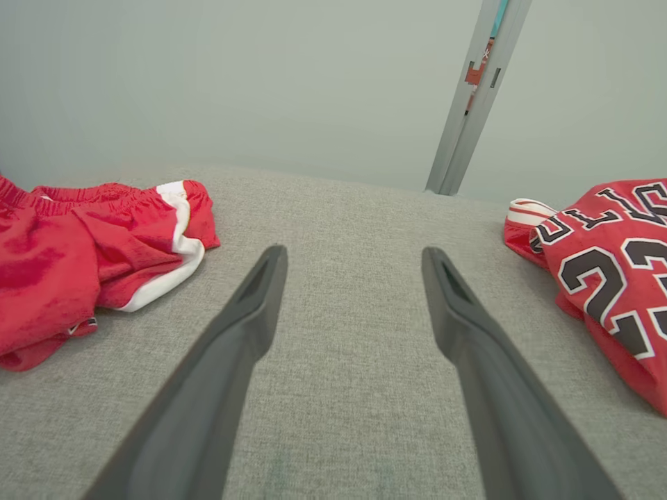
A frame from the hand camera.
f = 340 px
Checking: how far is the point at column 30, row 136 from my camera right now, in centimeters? 70.3 cm
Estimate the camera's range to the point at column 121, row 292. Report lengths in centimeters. 20.3 cm
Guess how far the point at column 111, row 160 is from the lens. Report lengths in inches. 28.6 in
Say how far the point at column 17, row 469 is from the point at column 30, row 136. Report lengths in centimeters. 82.2 cm
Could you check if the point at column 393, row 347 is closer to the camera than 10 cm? no
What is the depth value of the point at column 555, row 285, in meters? 0.287 m
